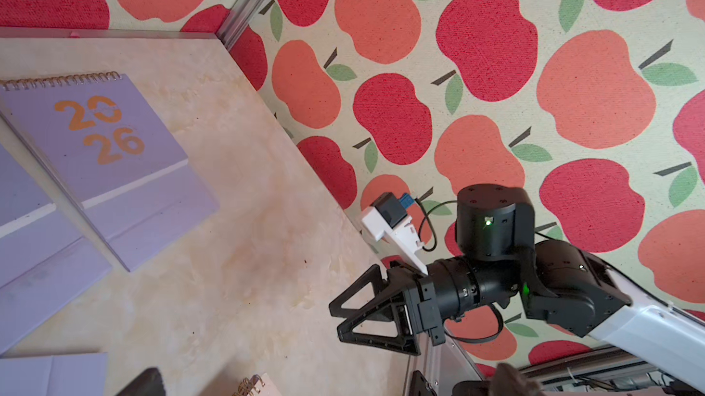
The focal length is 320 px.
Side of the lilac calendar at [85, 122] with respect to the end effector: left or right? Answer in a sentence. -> I'm going with left.
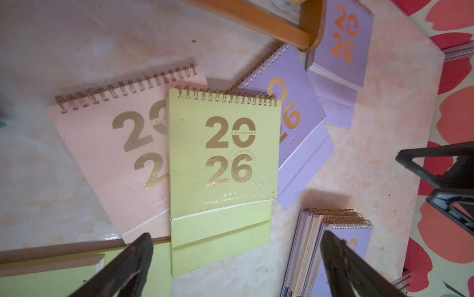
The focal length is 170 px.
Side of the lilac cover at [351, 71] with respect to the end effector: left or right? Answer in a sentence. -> I'm going with right.
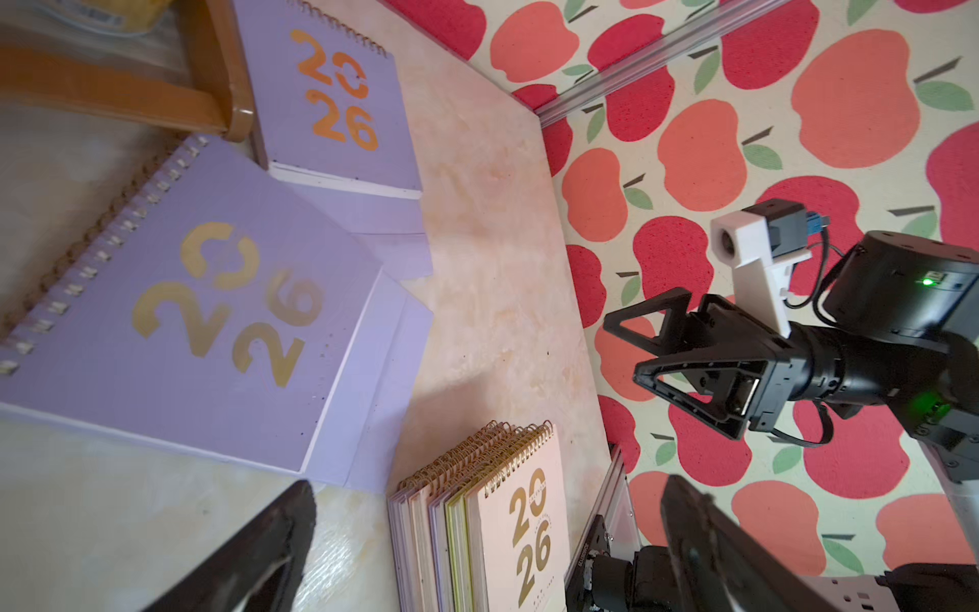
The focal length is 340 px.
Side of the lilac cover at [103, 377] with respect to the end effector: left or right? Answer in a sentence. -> I'm going with left.
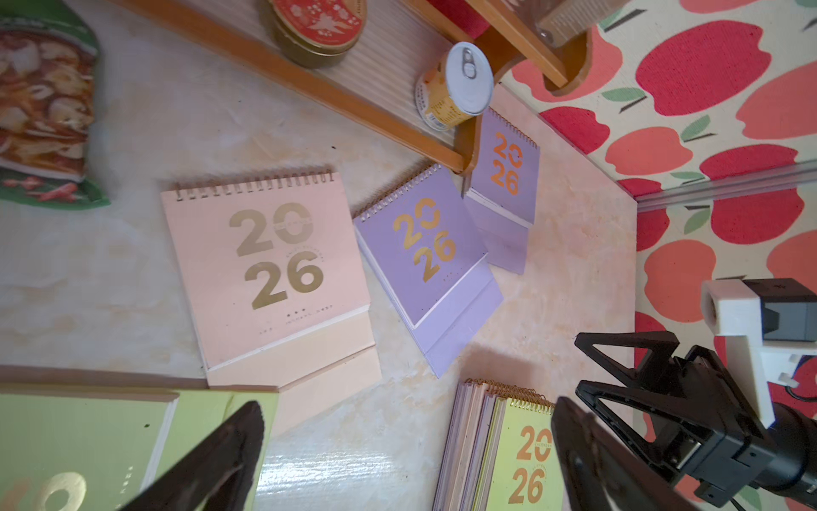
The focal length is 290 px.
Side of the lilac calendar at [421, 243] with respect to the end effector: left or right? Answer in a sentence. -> I'm going with right.
